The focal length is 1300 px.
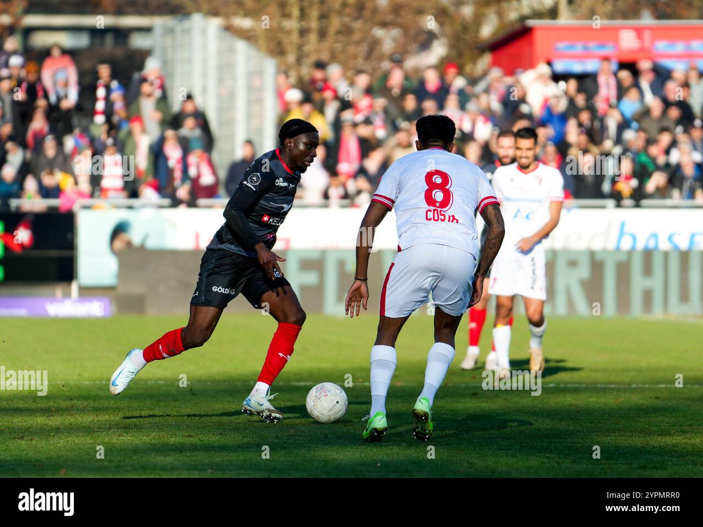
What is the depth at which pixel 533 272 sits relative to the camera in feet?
40.7

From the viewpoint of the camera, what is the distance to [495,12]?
45.1 metres

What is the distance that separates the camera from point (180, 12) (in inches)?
1819

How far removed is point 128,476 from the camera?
21.7ft

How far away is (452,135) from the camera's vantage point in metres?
8.31

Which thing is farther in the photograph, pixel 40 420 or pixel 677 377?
pixel 677 377

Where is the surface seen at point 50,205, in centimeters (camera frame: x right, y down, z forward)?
(-476, -92, 2057)

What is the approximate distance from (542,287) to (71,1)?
41.8 meters

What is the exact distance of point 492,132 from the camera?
2183 centimetres

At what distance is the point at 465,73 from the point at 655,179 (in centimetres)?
2277

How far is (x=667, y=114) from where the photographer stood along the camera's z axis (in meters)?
23.3

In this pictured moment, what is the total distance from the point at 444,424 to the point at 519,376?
3416 mm

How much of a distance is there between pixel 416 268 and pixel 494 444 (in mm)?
1182

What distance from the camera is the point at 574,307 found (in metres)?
20.3

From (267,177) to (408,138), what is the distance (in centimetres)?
1248

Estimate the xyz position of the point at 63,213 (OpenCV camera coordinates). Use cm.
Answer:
(-444, -78, 2004)

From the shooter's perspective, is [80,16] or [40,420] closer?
[40,420]

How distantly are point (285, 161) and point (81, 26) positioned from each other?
4307 cm

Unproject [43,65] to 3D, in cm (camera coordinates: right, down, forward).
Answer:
(-572, -369, 2421)

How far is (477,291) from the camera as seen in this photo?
827cm
